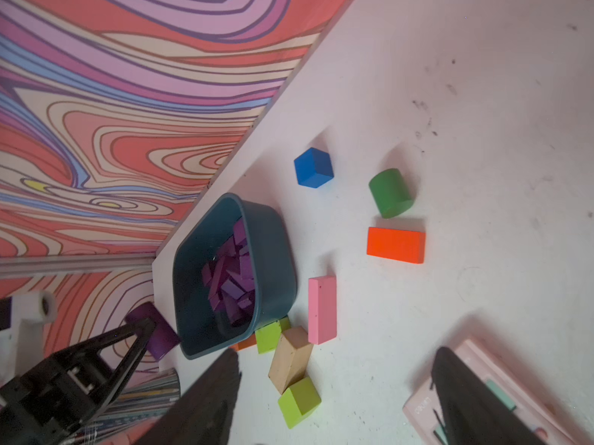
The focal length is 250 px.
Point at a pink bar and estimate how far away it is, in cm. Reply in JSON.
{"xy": [323, 285], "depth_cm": 26.6}
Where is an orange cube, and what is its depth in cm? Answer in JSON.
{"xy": [391, 244], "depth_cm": 22.5}
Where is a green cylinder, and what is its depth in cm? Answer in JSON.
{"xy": [394, 201], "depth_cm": 21.0}
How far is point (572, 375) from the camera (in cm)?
15.5
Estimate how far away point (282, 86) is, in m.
0.393
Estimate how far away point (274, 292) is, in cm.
28.9
